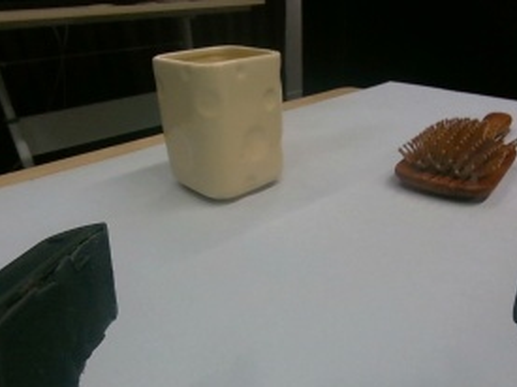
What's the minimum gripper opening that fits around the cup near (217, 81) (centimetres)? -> Maybe 9.6 centimeters.
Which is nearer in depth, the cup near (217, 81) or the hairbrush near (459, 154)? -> The cup is nearer the lens.
